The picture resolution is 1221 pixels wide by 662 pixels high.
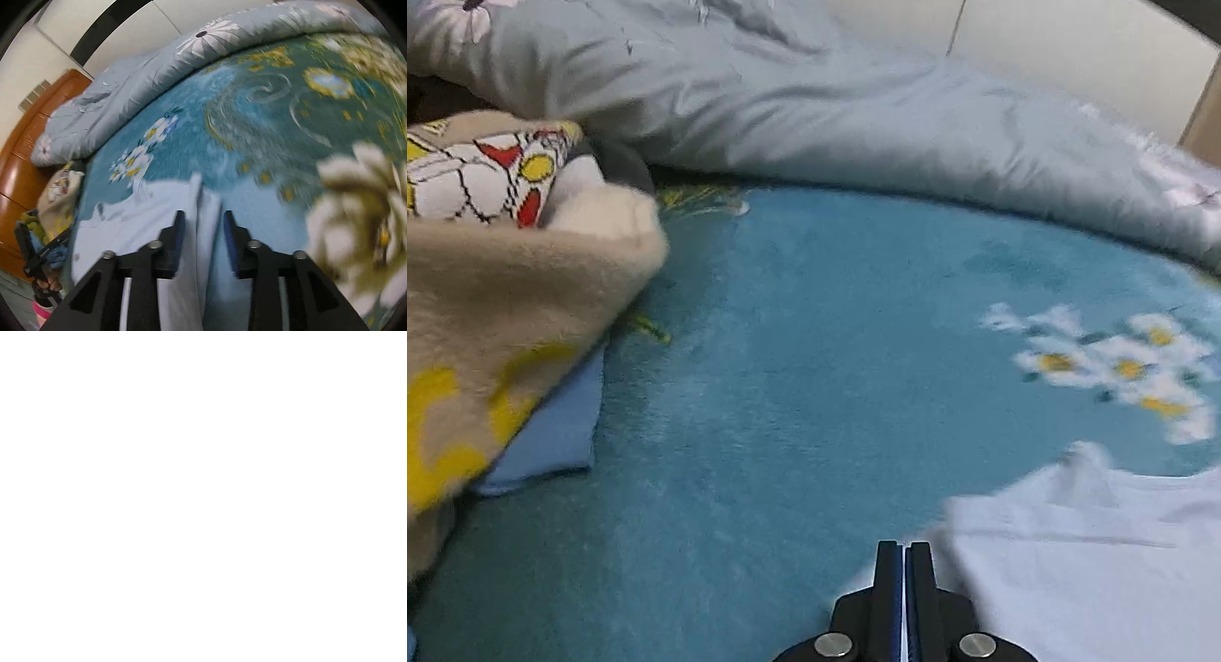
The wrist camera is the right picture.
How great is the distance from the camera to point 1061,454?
210mm

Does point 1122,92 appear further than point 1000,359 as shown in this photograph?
Yes

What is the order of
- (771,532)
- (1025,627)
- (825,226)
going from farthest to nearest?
(825,226) → (771,532) → (1025,627)

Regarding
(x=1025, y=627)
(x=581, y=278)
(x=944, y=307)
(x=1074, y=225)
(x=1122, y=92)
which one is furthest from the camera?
(x=1122, y=92)

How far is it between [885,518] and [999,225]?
0.318 metres

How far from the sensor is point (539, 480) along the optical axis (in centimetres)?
18.1

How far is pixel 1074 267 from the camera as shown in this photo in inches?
14.23

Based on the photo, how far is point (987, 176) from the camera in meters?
0.397

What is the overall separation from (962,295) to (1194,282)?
337mm

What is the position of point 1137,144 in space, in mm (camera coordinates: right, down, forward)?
(506, -351, 585)

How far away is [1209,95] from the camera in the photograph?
83.48 inches

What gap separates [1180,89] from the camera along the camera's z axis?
121.4 cm

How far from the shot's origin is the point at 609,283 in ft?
0.692

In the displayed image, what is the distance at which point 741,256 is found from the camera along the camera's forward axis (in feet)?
1.045

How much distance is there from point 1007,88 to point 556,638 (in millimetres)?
802

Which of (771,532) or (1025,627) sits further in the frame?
(771,532)

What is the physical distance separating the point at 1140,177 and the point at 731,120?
456 mm

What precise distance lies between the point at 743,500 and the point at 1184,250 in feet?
1.793

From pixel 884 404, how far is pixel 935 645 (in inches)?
6.50

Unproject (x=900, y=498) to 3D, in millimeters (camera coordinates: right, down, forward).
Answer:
(37, 72, 186)

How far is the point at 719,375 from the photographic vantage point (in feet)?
0.768

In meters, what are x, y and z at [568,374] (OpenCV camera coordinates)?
(-0.133, 0.016, 0.221)
